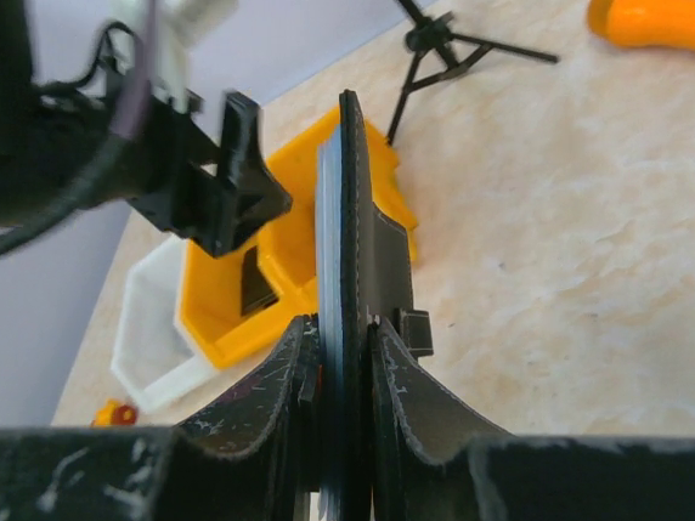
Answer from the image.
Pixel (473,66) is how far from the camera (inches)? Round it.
21 in

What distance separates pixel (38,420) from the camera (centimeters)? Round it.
83 cm

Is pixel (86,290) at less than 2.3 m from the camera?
yes

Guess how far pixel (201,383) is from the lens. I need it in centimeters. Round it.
55 cm

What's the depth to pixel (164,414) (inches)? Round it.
24 in

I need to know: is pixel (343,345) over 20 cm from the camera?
no

